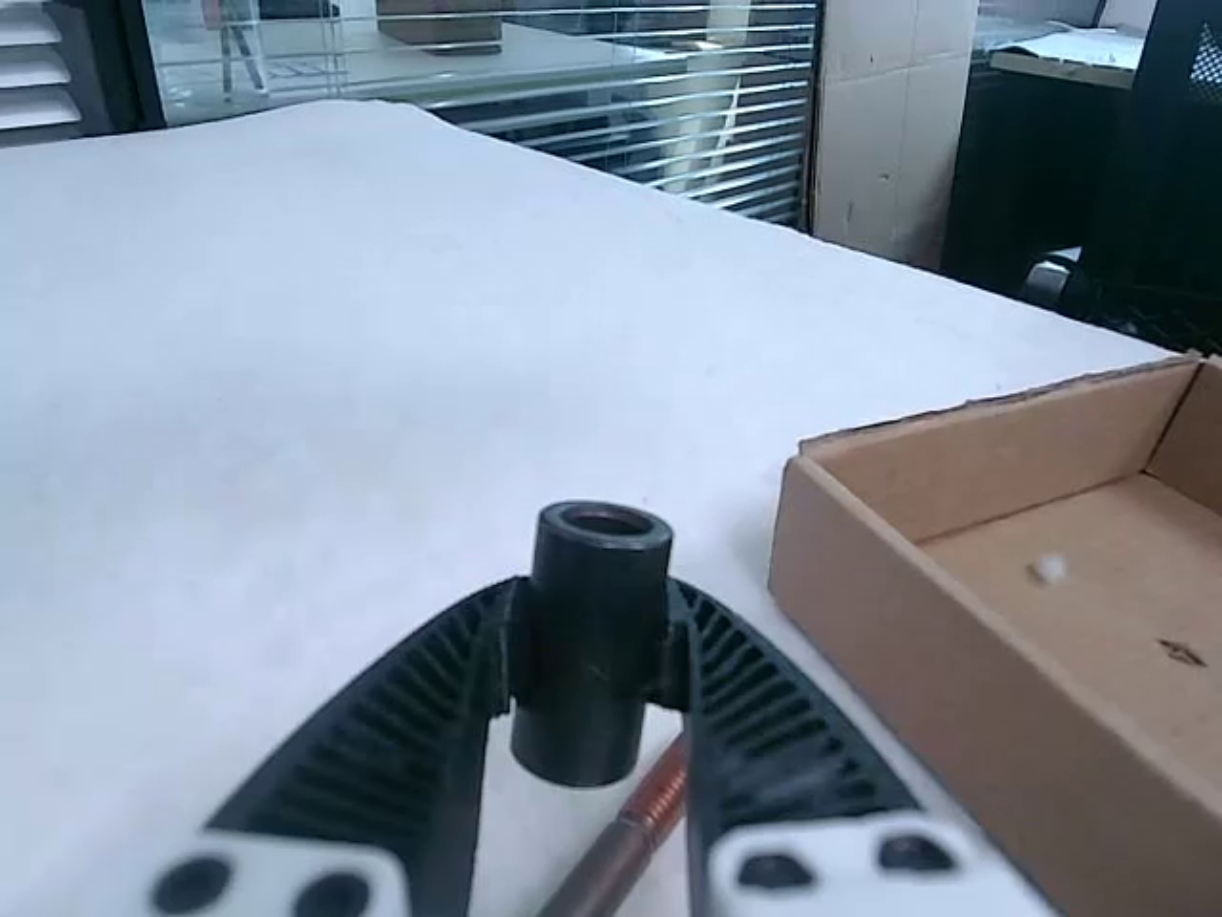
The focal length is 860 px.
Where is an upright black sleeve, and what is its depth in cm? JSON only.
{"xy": [596, 554], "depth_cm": 11.3}
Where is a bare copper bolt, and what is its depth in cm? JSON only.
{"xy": [634, 831], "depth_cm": 14.6}
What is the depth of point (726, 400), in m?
0.33
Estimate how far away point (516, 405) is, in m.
0.32
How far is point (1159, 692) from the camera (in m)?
0.19
